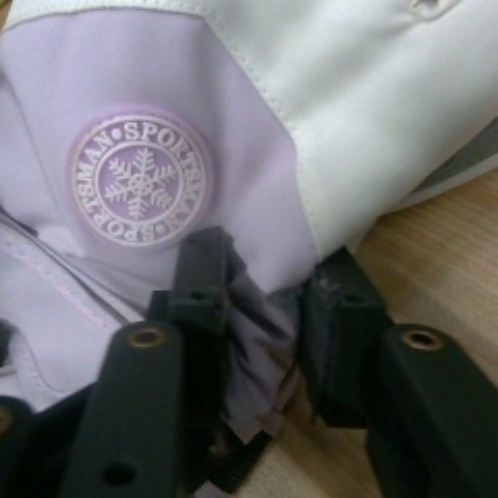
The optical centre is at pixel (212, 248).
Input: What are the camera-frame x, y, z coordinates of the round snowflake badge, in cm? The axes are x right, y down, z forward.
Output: (-1.5, -1.3, 8.8)
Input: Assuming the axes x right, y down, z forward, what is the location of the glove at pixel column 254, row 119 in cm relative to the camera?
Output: (0.8, -2.4, 8.5)
